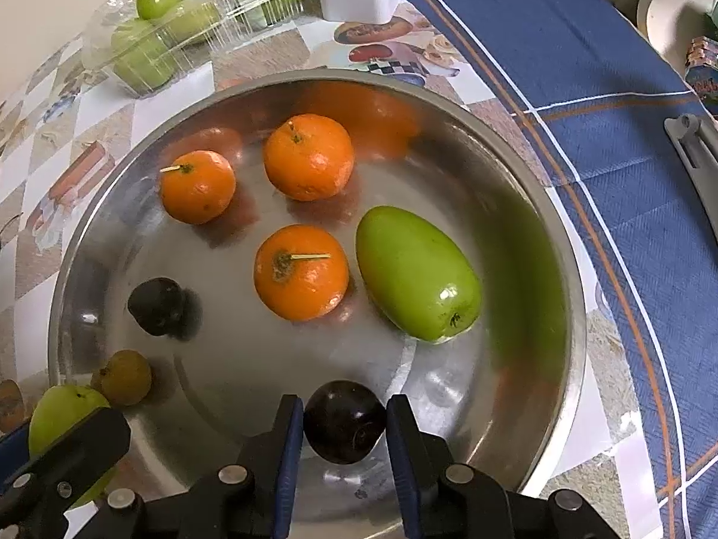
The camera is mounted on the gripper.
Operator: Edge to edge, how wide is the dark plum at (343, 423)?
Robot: 26 mm
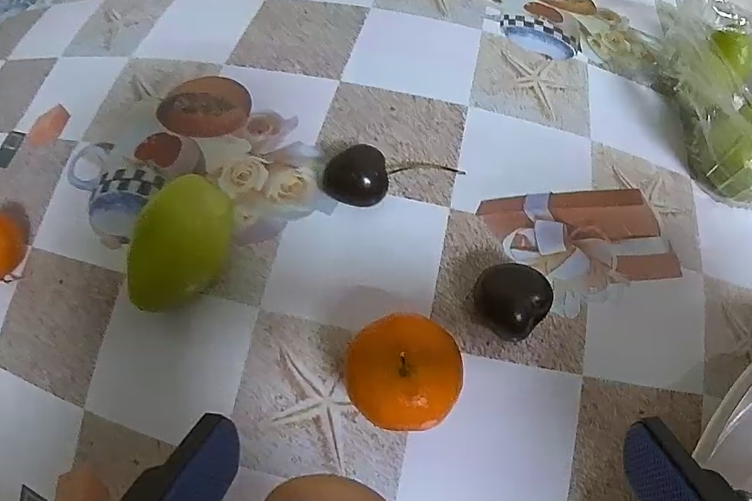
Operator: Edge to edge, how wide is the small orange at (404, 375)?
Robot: 38 mm
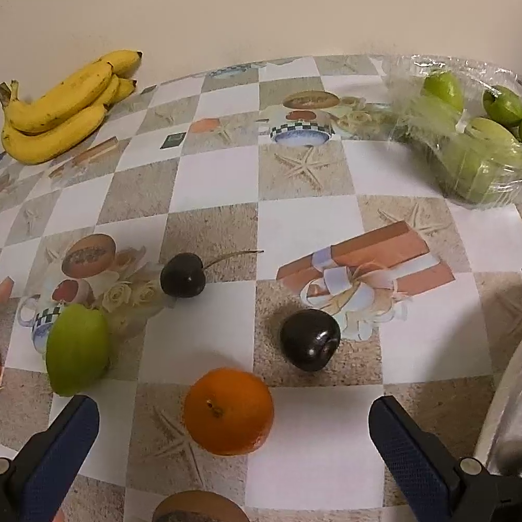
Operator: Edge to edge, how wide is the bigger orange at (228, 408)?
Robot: 38 mm
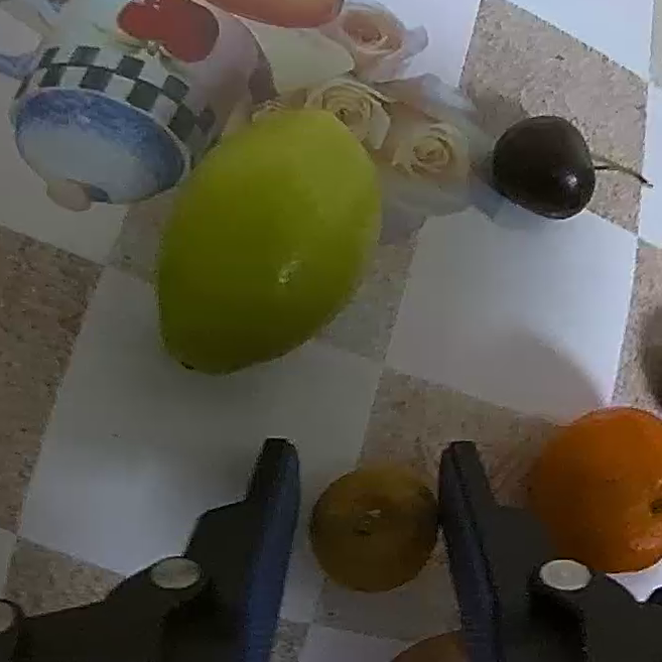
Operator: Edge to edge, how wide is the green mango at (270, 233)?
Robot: 36 mm
